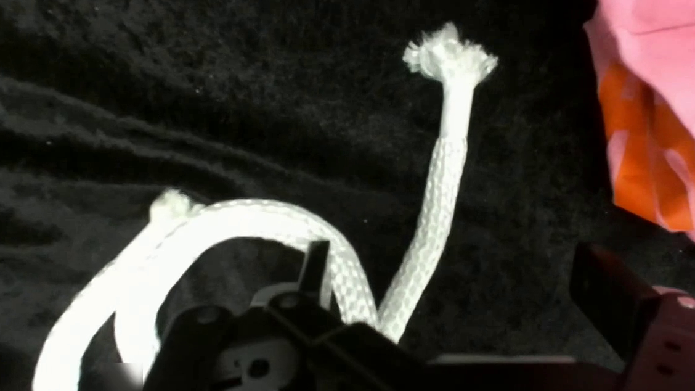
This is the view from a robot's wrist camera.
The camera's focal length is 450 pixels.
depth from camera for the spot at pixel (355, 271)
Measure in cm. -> 16.4 centimetres
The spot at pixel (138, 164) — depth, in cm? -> 17.2 centimetres
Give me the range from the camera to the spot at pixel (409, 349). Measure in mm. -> 193 millimetres
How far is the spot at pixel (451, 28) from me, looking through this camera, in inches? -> 6.8 inches
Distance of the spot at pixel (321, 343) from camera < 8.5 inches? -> yes
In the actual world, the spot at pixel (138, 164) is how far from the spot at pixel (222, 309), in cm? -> 8.6 centimetres
